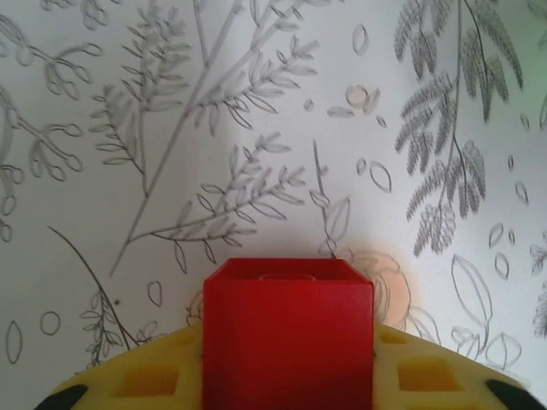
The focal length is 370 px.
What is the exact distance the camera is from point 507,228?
10.1 cm

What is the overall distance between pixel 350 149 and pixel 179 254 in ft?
0.183

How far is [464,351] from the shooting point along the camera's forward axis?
10.0 centimetres

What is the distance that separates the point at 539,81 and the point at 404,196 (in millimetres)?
51

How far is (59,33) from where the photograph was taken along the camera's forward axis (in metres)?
0.105

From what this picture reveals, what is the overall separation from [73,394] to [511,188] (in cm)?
11.4

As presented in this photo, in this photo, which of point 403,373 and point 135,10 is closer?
point 403,373

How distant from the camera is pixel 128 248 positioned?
0.102m

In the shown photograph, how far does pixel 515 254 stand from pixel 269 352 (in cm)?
7.9

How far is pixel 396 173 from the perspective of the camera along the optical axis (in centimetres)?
10.2

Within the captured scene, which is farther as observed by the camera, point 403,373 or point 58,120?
point 58,120

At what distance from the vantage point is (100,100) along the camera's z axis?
0.342ft

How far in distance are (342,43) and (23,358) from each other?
0.412 ft

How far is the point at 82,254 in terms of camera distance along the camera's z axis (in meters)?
0.102

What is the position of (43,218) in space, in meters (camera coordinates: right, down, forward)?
(-0.064, 0.004, 0.103)

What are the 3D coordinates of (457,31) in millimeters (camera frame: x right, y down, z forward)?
(53, -50, 104)

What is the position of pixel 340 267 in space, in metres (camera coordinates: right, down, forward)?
(0.017, 0.016, 0.092)

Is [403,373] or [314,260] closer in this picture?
[403,373]

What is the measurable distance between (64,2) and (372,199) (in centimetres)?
10.4

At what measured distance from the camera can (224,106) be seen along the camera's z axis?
0.104 metres

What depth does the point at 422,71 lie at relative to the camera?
10.3 centimetres
